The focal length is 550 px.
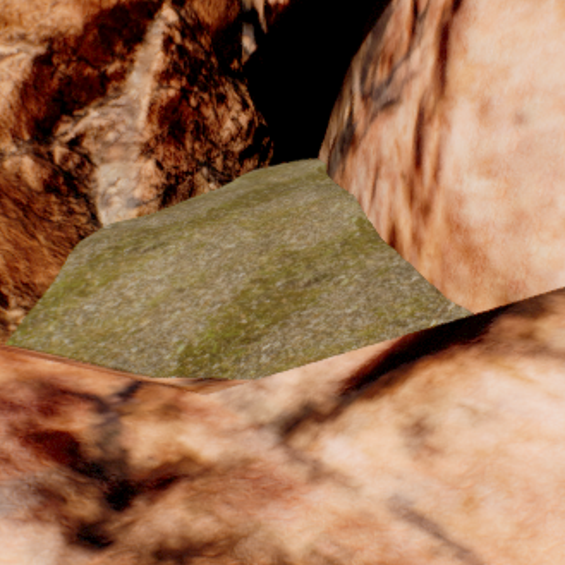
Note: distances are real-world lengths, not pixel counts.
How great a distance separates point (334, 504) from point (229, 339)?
313 cm

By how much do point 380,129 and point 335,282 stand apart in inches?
104

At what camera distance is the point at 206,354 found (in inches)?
233

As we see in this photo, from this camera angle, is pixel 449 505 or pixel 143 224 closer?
pixel 449 505

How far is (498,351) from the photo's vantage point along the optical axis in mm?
3611

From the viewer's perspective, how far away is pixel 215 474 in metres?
3.40

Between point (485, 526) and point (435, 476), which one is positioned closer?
point (485, 526)

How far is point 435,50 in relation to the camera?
5.87 metres

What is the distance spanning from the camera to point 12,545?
2.92 metres

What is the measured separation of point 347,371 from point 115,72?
784 centimetres

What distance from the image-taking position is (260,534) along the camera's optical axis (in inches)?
116

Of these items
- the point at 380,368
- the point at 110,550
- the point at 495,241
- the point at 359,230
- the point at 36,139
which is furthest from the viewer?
the point at 36,139

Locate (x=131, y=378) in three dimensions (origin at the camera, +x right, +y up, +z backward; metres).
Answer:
(-1.14, -0.72, -4.42)

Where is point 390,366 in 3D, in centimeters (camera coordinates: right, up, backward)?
(76, -57, -380)

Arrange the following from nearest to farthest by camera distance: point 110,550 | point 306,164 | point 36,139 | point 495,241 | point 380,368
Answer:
point 110,550
point 380,368
point 495,241
point 36,139
point 306,164

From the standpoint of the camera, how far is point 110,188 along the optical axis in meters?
10.2

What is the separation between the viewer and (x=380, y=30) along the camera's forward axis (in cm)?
812

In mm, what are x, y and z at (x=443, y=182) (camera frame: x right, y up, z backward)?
(1673, 1036, -5467)

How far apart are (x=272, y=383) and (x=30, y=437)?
154 centimetres

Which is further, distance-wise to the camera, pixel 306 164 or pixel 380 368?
pixel 306 164

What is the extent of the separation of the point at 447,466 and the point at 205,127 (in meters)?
9.50

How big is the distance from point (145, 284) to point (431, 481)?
539cm

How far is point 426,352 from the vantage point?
3799 mm
